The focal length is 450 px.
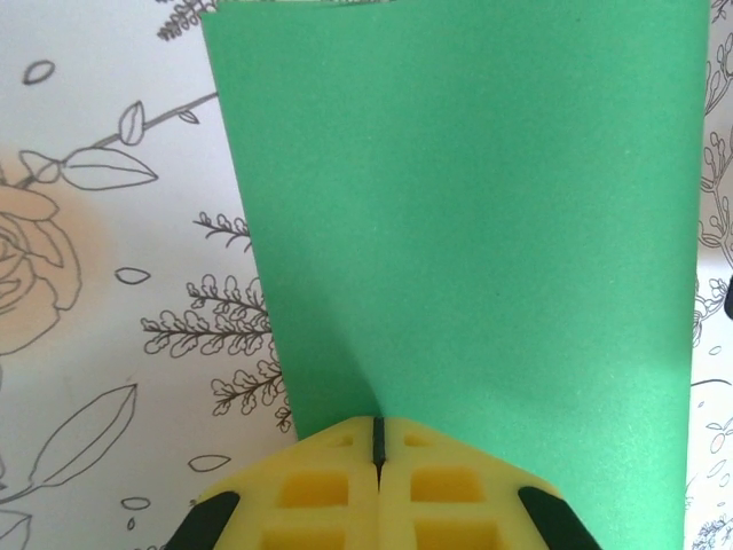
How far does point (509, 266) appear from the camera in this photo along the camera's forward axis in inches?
3.77

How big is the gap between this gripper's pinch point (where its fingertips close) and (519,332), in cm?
3.9

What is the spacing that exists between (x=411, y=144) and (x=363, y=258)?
23 millimetres

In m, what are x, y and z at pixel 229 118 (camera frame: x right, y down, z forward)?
(-0.022, -0.025, 0.071)

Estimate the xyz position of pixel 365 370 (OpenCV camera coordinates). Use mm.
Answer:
(-1, 19, 89)

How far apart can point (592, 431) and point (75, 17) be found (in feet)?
0.46

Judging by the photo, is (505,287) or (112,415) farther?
(505,287)

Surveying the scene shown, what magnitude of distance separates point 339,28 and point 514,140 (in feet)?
0.13

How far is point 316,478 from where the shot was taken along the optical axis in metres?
0.07

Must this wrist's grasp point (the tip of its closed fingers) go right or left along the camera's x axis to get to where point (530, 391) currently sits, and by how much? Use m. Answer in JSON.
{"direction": "right", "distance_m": 0.037}

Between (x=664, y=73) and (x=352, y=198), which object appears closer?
(x=352, y=198)

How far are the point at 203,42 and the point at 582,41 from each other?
0.08 metres

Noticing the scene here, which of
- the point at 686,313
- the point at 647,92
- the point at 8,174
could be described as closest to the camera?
the point at 8,174

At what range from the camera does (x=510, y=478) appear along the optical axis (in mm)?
65

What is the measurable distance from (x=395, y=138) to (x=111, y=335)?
0.190 feet

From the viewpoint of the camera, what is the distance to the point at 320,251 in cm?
8.0

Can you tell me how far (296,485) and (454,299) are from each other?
4.6 cm

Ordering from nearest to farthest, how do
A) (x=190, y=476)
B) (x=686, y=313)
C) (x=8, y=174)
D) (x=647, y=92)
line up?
(x=8, y=174), (x=190, y=476), (x=647, y=92), (x=686, y=313)

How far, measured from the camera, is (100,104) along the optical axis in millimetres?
63

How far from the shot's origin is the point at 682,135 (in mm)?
114

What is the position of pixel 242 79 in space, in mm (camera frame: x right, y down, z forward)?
(-20, -31, 70)

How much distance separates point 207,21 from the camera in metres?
0.07

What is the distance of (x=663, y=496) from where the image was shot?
0.492 feet

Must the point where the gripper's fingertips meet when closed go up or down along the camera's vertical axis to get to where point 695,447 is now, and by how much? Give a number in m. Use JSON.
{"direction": "down", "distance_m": 0.028}

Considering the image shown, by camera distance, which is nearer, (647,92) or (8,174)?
(8,174)

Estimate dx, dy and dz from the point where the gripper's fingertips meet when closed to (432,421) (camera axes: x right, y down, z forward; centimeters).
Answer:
(1.2, -0.3, 0.4)

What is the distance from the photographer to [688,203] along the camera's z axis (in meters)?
0.12
